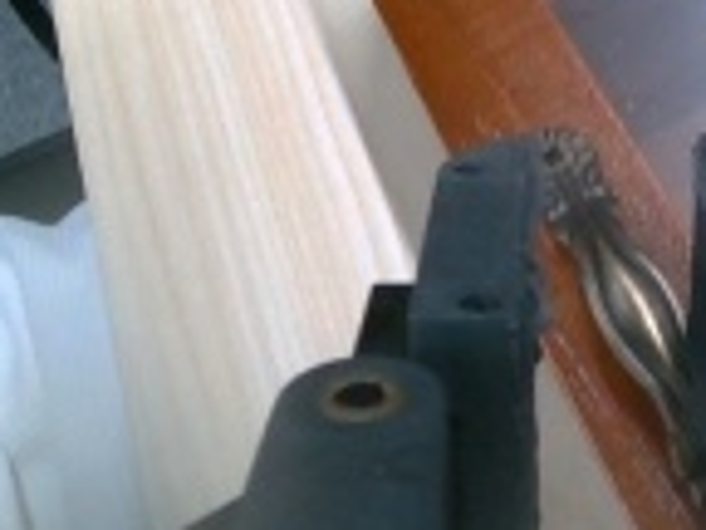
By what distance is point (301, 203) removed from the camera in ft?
0.75

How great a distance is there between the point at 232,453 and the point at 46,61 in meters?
1.22

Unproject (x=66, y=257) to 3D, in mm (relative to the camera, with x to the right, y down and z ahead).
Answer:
(-84, -3, 339)

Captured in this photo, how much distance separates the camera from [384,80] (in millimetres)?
233

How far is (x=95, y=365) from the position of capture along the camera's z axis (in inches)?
12.02

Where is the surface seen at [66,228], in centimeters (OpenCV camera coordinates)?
(-9.0, -1.3, 36.0)

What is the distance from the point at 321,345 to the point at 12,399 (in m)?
0.14

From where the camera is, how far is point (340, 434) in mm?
68

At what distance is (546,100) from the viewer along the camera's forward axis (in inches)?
5.91

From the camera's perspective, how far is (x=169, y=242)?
0.783 ft

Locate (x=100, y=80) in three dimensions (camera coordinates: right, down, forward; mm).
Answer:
(-60, -45, 268)

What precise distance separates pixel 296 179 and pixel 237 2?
56mm

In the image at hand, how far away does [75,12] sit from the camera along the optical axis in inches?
11.14

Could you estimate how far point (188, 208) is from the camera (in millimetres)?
240

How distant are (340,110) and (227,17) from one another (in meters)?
0.04

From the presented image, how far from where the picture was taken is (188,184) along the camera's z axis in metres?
0.24
